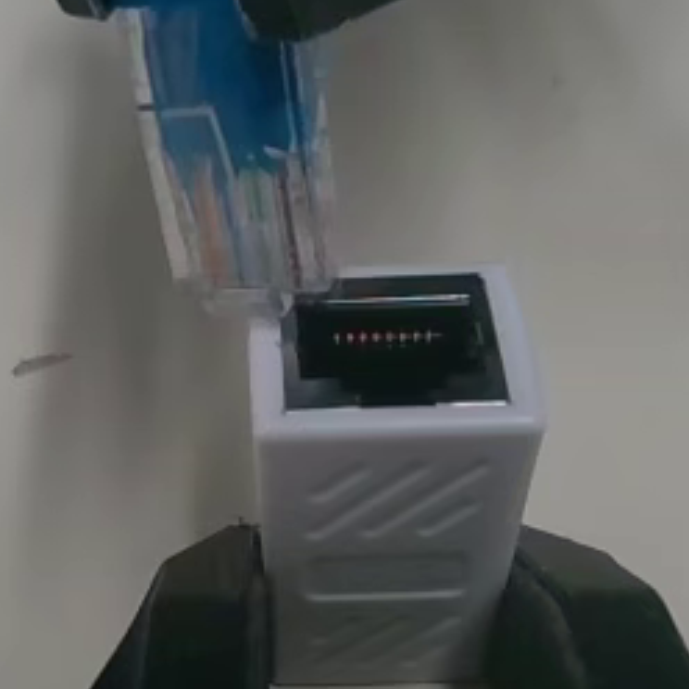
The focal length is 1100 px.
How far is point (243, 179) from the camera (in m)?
0.077
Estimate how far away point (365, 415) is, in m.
0.079
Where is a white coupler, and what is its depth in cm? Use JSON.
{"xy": [390, 473], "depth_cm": 8.1}
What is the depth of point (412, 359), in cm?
8.3
